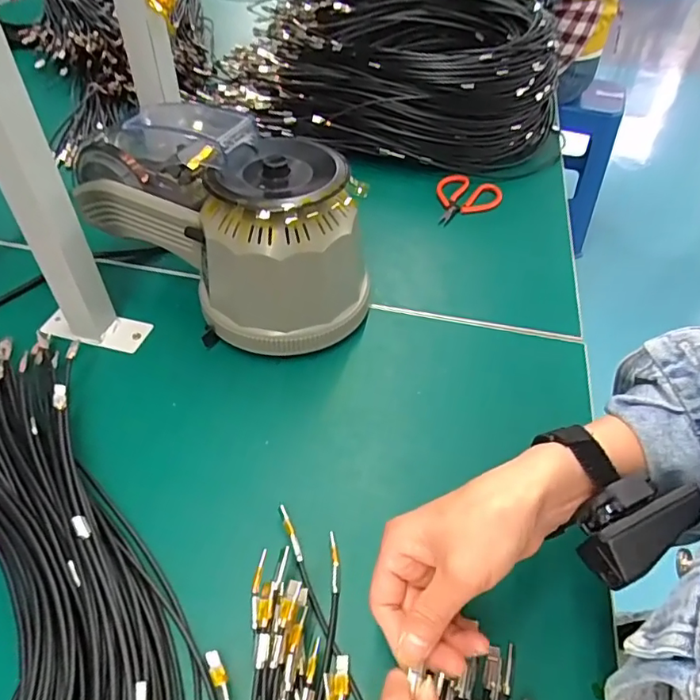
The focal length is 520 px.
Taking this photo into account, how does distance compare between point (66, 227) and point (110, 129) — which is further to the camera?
point (110, 129)

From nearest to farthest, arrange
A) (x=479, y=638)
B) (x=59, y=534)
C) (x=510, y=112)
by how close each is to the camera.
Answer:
(x=479, y=638) < (x=59, y=534) < (x=510, y=112)

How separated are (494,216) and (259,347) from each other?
14.80 inches

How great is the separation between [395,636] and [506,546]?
7.8 cm

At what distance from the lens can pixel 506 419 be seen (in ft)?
1.47

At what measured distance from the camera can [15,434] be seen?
38.8 cm

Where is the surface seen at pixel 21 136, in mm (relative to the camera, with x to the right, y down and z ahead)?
(-224, -145, 362)

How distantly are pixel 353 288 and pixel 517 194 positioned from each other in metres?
0.30

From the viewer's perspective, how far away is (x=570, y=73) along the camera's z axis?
4.993ft

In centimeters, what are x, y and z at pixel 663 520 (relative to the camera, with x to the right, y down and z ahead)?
(16.5, 9.0, 27.4)

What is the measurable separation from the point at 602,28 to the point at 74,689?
6.023ft

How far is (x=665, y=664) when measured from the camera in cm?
21.1

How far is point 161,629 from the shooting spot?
0.31 m

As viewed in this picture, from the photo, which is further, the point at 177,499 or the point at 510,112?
the point at 510,112

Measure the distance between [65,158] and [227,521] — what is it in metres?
0.60

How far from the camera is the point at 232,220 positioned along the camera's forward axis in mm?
413

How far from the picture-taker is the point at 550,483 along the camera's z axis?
28.5cm

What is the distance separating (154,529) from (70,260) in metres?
0.23

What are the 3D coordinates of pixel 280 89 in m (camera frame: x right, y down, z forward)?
(-0.097, -0.363, 0.741)

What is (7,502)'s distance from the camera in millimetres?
350

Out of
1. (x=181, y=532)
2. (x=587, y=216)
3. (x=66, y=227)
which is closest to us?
(x=181, y=532)

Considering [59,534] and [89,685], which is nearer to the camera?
[89,685]

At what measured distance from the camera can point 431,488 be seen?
1.334 ft
